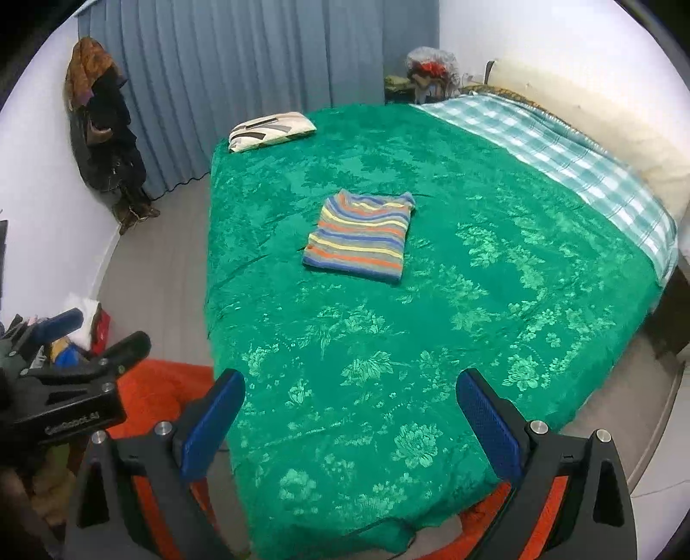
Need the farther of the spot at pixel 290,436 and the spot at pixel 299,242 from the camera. spot at pixel 299,242
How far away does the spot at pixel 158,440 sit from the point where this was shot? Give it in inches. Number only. 2.4
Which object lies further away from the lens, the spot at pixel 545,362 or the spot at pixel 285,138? spot at pixel 285,138
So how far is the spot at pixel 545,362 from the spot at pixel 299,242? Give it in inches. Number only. 19.7
